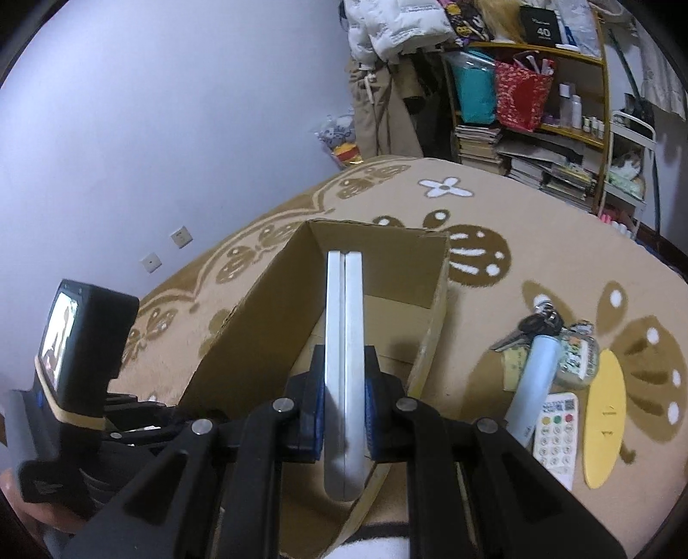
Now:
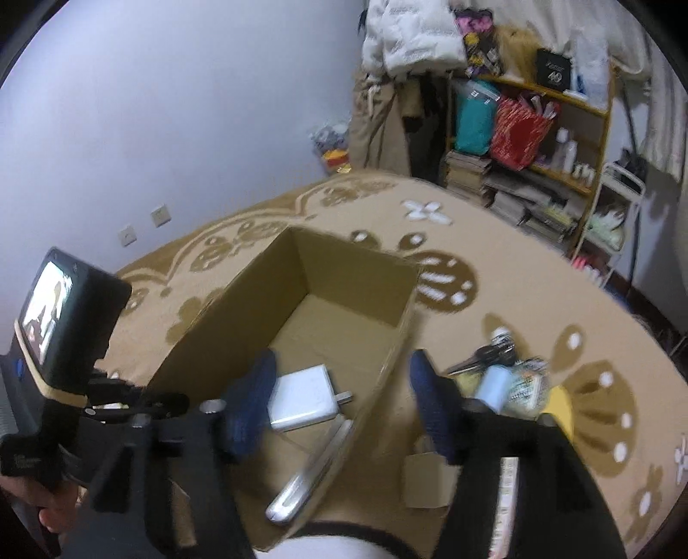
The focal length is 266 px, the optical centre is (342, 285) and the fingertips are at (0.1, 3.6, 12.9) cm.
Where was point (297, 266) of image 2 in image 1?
[320, 262]
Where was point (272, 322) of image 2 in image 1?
[303, 323]
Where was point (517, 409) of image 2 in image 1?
[570, 379]
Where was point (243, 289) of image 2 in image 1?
[266, 289]
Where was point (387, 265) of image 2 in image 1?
[412, 241]
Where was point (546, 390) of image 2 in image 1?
[596, 355]
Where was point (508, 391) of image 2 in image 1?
[558, 361]
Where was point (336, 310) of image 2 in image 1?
[368, 300]
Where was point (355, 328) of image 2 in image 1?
[390, 315]
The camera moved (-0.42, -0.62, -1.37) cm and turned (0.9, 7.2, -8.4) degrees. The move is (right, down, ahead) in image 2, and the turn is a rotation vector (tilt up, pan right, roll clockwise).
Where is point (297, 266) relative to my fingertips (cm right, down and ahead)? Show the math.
Same point in image 1: (320, 262)
Lens distortion: small
With the camera's turn undone = (320, 262) rotated by (-0.9, -7.2, 8.4) degrees = (289, 260)
Disparity in x = 289 - 297 = -8 px, too small to triangulate
Depth by eye ≈ 29.4 cm
Right of the camera = (x - centre x) × depth / focal length = (297 - 342) × 29.4 / 266 = -5.0 cm
Down from the camera = (y - centre y) × depth / focal length = (266 - 285) × 29.4 / 266 = -2.1 cm
From the fingertips = (right, down, depth) - fingertips = (-5.0, -2.1, 29.4) - (0.1, 3.6, 12.9) = (-5.1, -5.7, 16.5) cm
Between the fingers? no
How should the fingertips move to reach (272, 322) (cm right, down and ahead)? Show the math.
Same point in image 1: (303, 323)
Lens distortion: too large to triangulate
Depth by eye ≈ 28.1 cm
Right of the camera = (x - centre x) × depth / focal length = (272 - 342) × 28.1 / 266 = -7.4 cm
Down from the camera = (y - centre y) × depth / focal length = (322 - 285) × 28.1 / 266 = 3.9 cm
From the fingertips = (right, down, depth) - fingertips = (-7.4, 3.9, 28.1) - (0.1, 3.6, 12.9) = (-7.5, 0.3, 15.2) cm
Between the fingers? no
